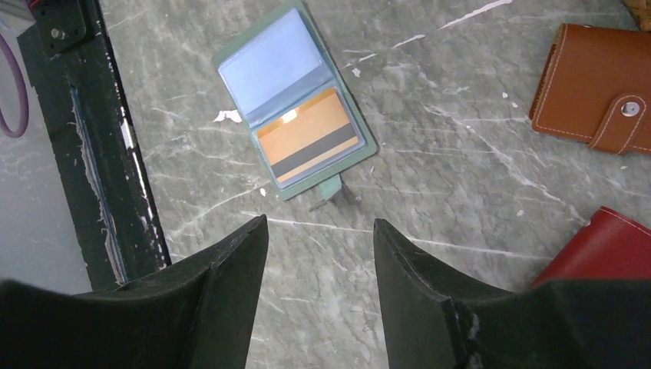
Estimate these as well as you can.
**Question:** If the gripper were directly over the red wallet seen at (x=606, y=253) but should be over the tan credit card seen at (x=310, y=134), which way should it shift to correct the error, left or right? Answer in JSON.
**Answer:** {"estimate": "left"}

**Question:** Working up from the photo's lower edge, would the red wallet be met later than the tan credit card seen at (x=310, y=134)? Answer in JSON.
**Answer:** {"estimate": "no"}

**Question:** After turning the printed photo 180 degrees, which side of the tan credit card seen at (x=310, y=134) is the red wallet on, left or right? Answer in JSON.
**Answer:** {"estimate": "left"}

**Question:** Would it be wrong to say the card holder seen at (x=590, y=107) is in the left half of the picture? Answer in JSON.
**Answer:** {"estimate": "yes"}

